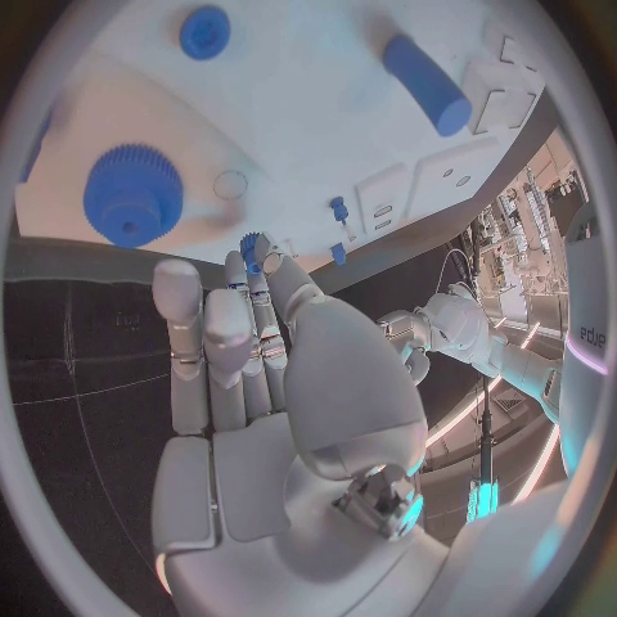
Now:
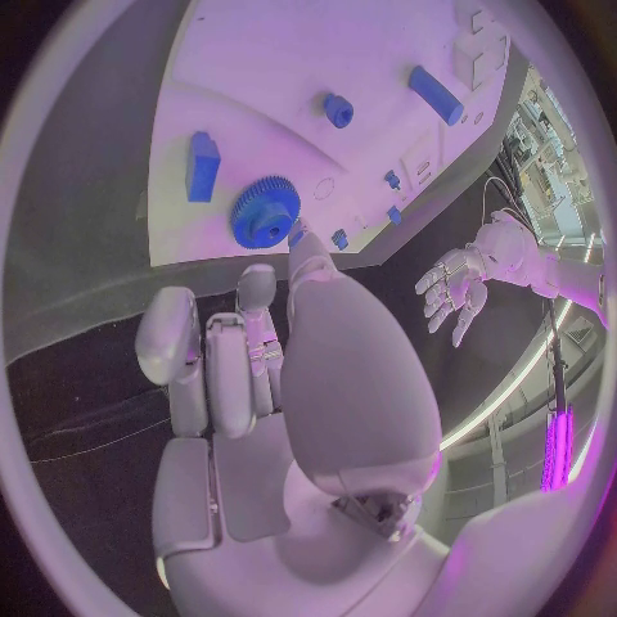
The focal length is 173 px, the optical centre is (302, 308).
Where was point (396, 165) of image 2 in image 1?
[348, 192]
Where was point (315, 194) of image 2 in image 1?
[219, 191]
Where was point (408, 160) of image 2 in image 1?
[365, 192]
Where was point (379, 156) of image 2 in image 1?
[325, 169]
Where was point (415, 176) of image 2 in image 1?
[371, 218]
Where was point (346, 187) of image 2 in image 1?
[270, 195]
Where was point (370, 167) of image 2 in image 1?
[309, 181]
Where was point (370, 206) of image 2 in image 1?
[307, 233]
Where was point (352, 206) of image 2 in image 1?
[280, 225]
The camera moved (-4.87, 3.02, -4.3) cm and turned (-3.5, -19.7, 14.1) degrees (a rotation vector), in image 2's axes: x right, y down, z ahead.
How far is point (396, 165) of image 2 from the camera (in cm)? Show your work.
Same point in image 1: (348, 192)
Lens distortion: too large to triangulate
Depth ~ 16.8 cm
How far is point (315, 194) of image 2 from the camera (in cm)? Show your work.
Same point in image 1: (219, 191)
Lens distortion: too large to triangulate
Depth ~ 15.9 cm
